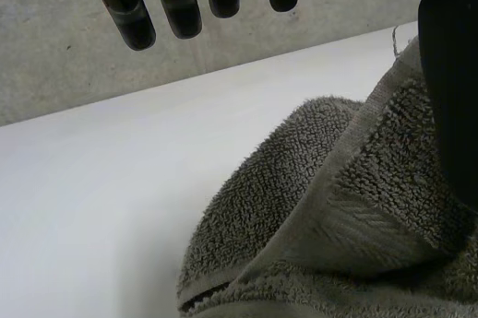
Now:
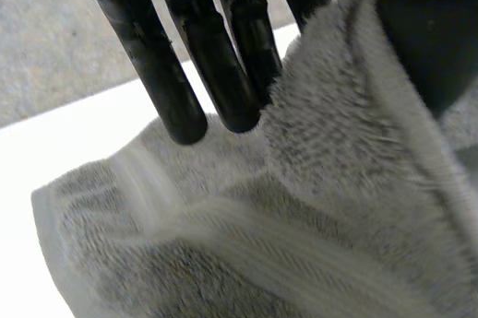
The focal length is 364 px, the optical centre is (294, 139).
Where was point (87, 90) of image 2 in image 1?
[74, 101]
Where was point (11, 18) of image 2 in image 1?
[9, 28]
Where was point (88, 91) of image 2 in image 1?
[75, 102]
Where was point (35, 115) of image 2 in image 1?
[20, 121]
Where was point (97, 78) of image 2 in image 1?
[86, 91]
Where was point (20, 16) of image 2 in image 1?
[19, 26]
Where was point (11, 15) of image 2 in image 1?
[10, 25]
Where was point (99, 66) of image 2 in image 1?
[89, 80]
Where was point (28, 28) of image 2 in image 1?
[24, 38]
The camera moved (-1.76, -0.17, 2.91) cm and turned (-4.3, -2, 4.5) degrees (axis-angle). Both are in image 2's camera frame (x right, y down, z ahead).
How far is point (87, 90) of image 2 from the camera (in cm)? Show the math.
Same point in image 1: (74, 101)
Lens distortion: small
Corrected for the turn = (74, 101) rotated by (4.3, 2, -4.5) degrees = (86, 91)
Shift in x = 86 - 87 = -1 px, too small to triangulate
Estimated depth ≈ 60.5 cm
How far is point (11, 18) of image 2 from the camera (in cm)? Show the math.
Same point in image 1: (9, 28)
Lens distortion: small
Corrected for the turn = (9, 28) rotated by (4.3, 2, -4.5) degrees = (14, 23)
Shift in y = 23 - 18 = 5 px, too small to triangulate
Estimated depth ≈ 52.7 cm
